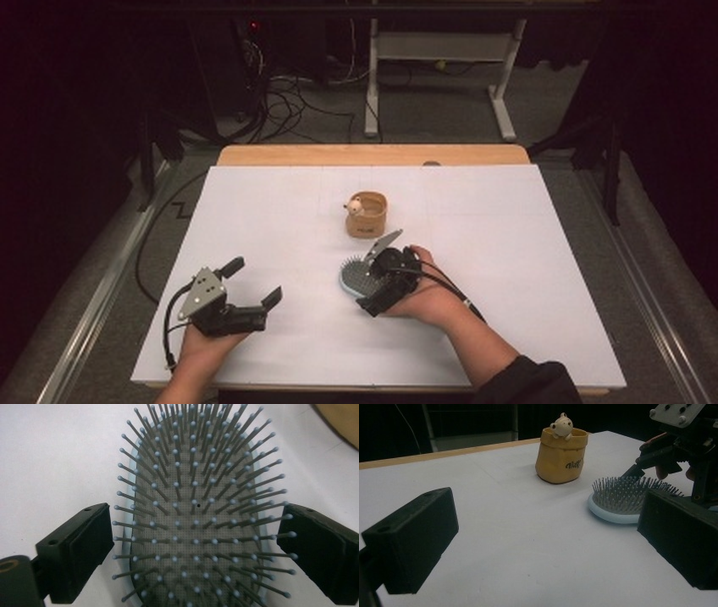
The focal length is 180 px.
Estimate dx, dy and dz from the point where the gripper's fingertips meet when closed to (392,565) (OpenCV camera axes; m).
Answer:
(-0.048, 0.022, -0.054)

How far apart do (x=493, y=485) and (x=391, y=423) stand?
151.0 cm

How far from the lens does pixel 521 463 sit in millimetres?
375

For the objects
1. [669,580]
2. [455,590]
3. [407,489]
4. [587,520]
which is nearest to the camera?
[455,590]

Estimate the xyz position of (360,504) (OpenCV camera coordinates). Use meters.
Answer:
(-0.222, -0.001, 0.228)

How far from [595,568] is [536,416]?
94.88 inches

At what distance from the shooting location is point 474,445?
1693 millimetres

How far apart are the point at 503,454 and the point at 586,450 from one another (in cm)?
21.1

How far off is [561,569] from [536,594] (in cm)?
3.4

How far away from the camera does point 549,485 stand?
30.6 centimetres

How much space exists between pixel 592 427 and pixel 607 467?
1.31 meters

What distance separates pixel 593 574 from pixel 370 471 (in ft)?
1.22

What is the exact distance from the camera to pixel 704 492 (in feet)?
0.60

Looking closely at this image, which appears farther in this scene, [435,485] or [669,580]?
[435,485]

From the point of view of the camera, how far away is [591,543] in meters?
0.20

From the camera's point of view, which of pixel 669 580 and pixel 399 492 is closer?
pixel 669 580

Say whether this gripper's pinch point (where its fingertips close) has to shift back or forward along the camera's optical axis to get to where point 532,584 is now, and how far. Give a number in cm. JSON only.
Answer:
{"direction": "forward", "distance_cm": 4.9}

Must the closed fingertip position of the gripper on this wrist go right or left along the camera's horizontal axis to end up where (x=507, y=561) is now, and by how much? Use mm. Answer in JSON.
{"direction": "left", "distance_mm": 34}

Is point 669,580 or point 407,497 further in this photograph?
point 407,497

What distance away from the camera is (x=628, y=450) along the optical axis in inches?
19.52

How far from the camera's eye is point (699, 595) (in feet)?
0.52

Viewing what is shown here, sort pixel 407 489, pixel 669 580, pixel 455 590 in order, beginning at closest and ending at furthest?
pixel 455 590, pixel 669 580, pixel 407 489

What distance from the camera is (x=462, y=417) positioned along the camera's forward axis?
5.029 ft

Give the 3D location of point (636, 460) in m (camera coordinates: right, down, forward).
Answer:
(0.146, -0.067, 0.274)

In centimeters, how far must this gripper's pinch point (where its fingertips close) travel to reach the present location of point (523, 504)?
14.9

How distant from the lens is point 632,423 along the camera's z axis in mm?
1234

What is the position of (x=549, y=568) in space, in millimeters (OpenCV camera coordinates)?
(10, 59, 171)
